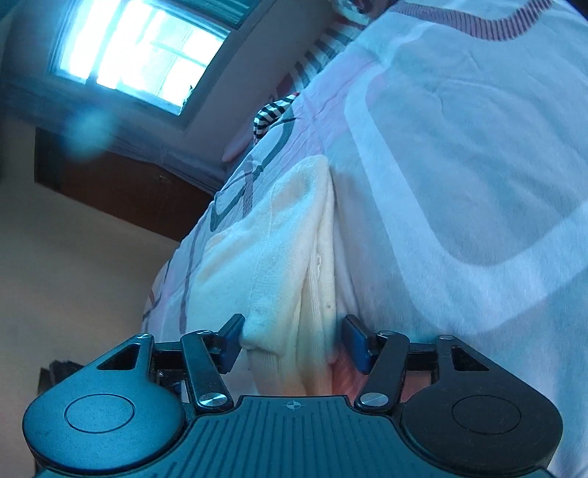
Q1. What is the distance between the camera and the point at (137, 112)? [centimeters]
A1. 164.6 centimeters.

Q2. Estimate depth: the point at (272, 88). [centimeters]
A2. 163.2 centimeters.

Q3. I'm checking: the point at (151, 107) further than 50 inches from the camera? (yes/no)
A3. Yes.

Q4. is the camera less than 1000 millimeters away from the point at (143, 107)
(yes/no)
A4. No.

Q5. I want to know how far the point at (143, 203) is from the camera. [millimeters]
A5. 2299 millimeters.

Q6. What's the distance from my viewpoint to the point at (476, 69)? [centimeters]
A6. 12.0 centimeters.

